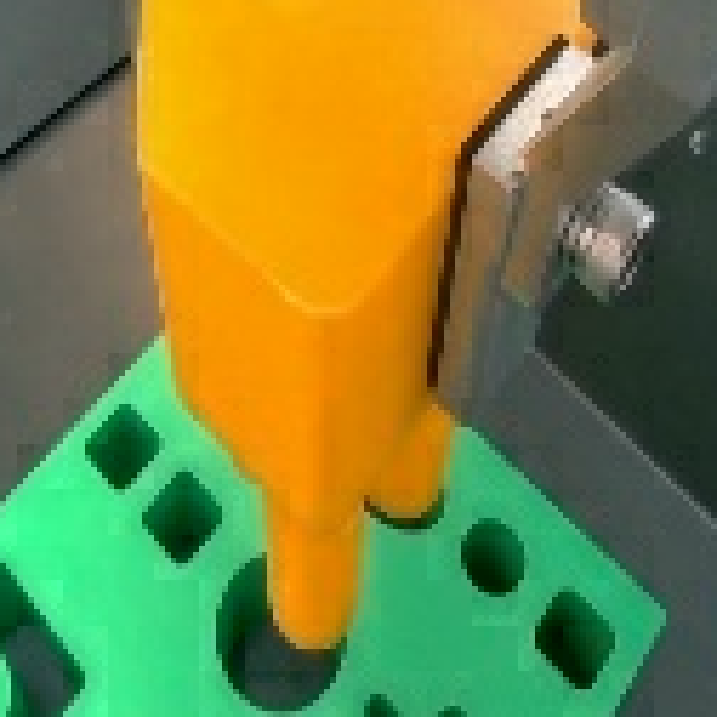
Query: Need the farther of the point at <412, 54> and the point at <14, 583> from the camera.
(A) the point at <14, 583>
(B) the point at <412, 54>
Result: A
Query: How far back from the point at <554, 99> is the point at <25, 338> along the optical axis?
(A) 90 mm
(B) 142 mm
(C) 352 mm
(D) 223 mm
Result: C
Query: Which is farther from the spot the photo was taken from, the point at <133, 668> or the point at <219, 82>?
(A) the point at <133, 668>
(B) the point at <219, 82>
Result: A
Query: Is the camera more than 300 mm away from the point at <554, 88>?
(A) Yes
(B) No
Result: B
